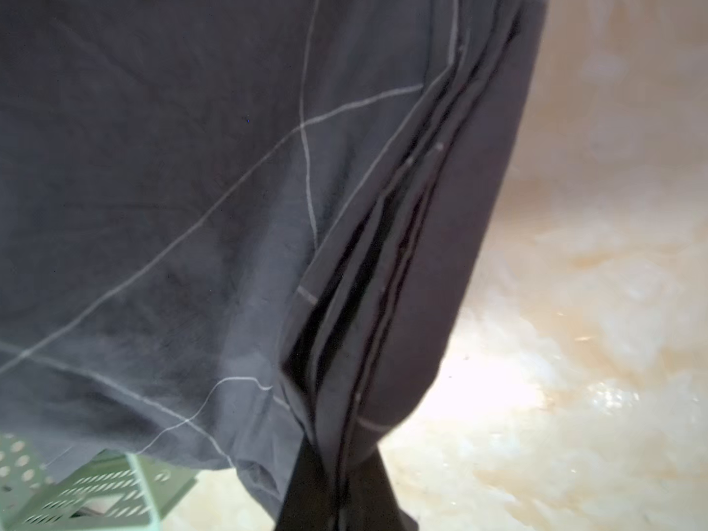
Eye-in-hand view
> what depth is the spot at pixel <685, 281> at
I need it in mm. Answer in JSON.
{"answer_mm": 164}
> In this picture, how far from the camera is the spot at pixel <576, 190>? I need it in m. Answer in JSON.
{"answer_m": 0.173}
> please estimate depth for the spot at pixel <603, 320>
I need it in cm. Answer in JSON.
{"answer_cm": 17.6}
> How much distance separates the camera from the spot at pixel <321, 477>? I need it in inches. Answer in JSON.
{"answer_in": 2.8}
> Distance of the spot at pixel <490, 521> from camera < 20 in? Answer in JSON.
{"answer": true}
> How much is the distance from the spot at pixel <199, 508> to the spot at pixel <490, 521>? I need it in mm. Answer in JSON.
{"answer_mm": 257}
